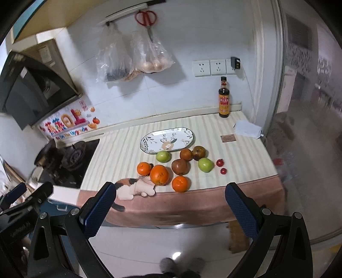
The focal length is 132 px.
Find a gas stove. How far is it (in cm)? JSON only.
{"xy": [72, 162], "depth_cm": 71.8}
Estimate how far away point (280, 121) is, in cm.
50.3
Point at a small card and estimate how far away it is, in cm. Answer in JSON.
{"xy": [228, 137], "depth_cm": 61.6}
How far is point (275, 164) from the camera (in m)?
0.596
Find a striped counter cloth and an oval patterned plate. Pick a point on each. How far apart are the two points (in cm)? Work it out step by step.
Striped counter cloth: at (120, 150), depth ~ 72.9 cm
Oval patterned plate: at (188, 137), depth ~ 66.3 cm
Difference in the image plane ~ 38.8 cm
Depth difference = 72.9 - 66.3 = 6.6 cm
Total distance = sqrt(difference in the image plane**2 + depth difference**2) = sqrt(38.8**2 + 6.6**2) = 39.4 cm
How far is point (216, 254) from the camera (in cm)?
77.6
